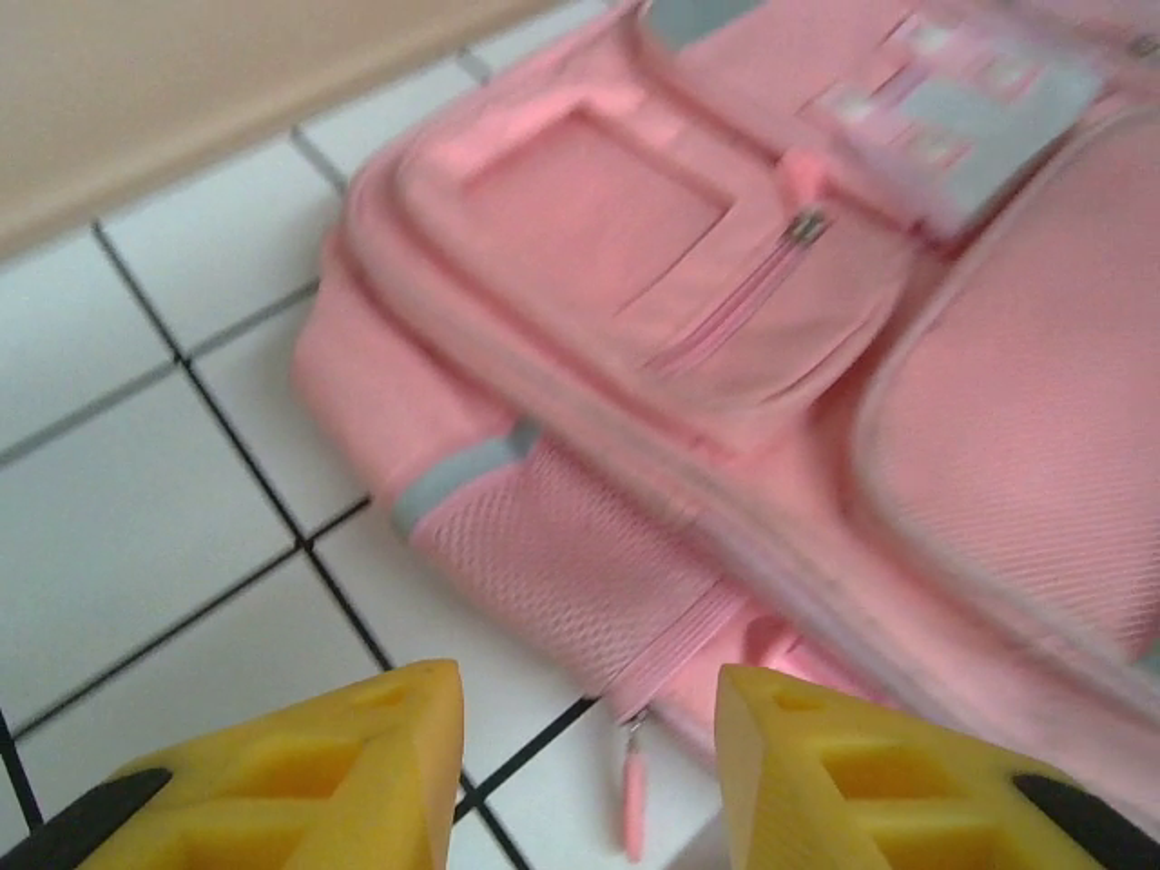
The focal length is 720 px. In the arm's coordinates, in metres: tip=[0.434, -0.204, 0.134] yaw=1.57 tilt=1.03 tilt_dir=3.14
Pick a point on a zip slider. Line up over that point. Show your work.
Zip slider: pixel (635, 783)
Going straight down, the gripper lands at: (586, 801)
Error right in the image: about 0.013 m
Error up in the image: about 0.004 m
Image right, in the arm's axes = (cos(yaw), sin(yaw)) = (cos(1.57), sin(1.57)) = (0.001, 1.000)
Image up, in the arm's axes = (-sin(yaw), cos(yaw)) = (-1.000, 0.001)
Move = error right * image right + error up * image up = 0.013 * (0.001, 1.000) + 0.004 * (-1.000, 0.001) = (-0.004, 0.013) m
Goal = tip + move = (0.434, -0.204) + (-0.004, 0.013) = (0.430, -0.191) m
Distance to move = sqrt((-0.004)^2 + 0.013^2) = 0.014 m
Lined up already (within 0.02 m)? 0.014 < 0.02, so yes
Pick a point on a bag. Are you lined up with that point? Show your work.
Bag: pixel (747, 408)
Going straight down, the gripper lands at: (586, 801)
Error right in the image: about 0.044 m
Error up in the image: about 0.091 m
Image right, in the arm's axes = (cos(yaw), sin(yaw)) = (cos(1.57), sin(1.57)) = (0.001, 1.000)
Image up, in the arm's axes = (-sin(yaw), cos(yaw)) = (-1.000, 0.001)
Move = error right * image right + error up * image up = 0.044 * (0.001, 1.000) + 0.091 * (-1.000, 0.001) = (-0.091, 0.044) m
Goal = tip + move = (0.434, -0.204) + (-0.091, 0.044) = (0.343, -0.160) m
Distance to move = sqrt((-0.091)^2 + 0.044^2) = 0.101 m
Lined up (within 0.02 m)? 0.101 >= 0.02, so no
